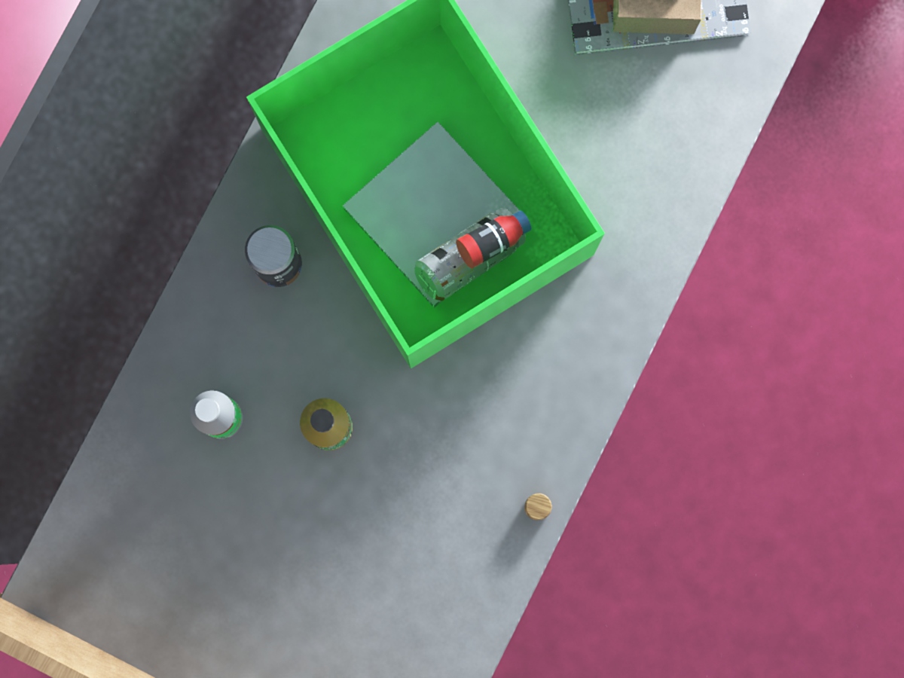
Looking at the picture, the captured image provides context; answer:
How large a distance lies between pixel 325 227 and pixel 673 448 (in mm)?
1179

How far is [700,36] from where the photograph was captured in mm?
2380

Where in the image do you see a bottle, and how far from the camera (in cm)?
(492,238), 221.5 cm

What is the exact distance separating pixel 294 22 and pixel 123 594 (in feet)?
3.572

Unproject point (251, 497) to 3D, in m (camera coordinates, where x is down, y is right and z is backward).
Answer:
(0.217, -0.275, -2.317)

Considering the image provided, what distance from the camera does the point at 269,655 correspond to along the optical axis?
2.292 metres

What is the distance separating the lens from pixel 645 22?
2.330 meters

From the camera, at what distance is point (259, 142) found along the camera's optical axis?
2.376 metres

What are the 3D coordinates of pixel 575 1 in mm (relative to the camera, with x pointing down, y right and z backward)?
(-477, 174, -2386)

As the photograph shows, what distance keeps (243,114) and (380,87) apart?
549 millimetres

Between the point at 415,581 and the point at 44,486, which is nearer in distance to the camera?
the point at 415,581

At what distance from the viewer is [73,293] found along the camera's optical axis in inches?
94.72

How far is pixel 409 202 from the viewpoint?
92.21 inches

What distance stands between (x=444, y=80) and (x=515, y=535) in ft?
2.114

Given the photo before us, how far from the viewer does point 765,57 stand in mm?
2391

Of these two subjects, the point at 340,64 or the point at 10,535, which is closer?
the point at 340,64

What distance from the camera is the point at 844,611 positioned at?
10.509 feet

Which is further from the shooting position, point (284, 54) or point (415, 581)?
point (284, 54)
